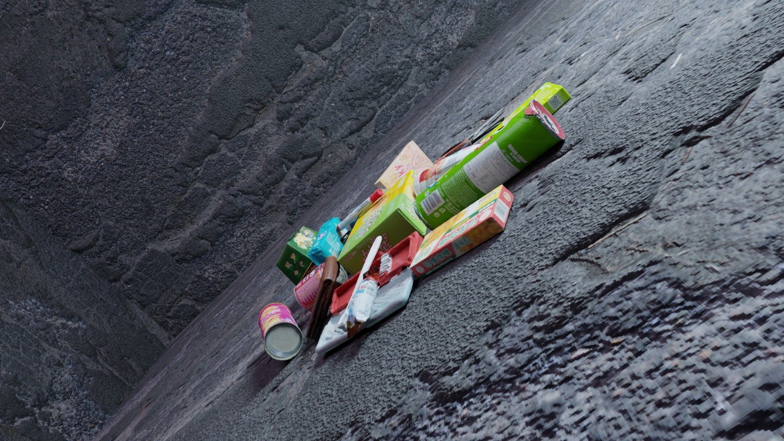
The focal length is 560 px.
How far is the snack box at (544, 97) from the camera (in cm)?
95.3
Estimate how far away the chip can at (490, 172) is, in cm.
82.7
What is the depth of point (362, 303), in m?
0.775
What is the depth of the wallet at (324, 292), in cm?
97.1
